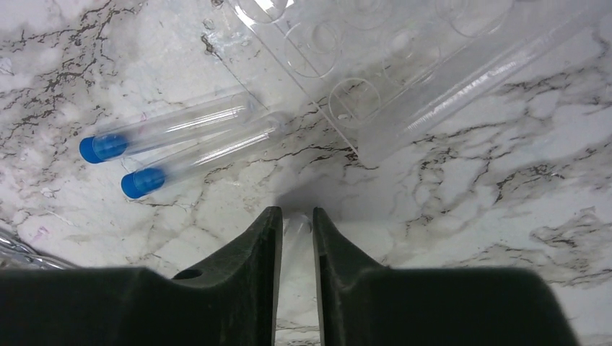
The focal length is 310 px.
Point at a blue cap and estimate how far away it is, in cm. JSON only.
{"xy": [145, 180], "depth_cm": 14.4}
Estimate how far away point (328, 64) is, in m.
0.12
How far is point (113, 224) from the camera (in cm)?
17.7
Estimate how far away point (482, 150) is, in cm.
12.4
